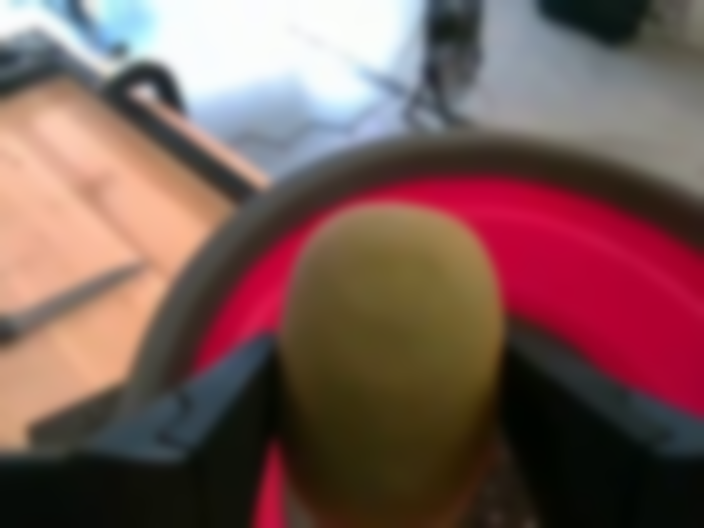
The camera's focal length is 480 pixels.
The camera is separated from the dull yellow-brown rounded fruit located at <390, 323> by nine centimetres.
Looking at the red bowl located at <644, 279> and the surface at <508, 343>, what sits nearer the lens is the surface at <508, 343>.
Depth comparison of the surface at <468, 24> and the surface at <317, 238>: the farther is the surface at <468, 24>.
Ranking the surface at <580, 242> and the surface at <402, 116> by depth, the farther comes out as the surface at <402, 116>.
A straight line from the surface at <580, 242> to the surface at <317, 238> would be twelve centimetres long.
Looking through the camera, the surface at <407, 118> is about one hundred ninety-one centimetres away.
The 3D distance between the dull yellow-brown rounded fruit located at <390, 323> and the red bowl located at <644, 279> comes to thirteen centimetres.
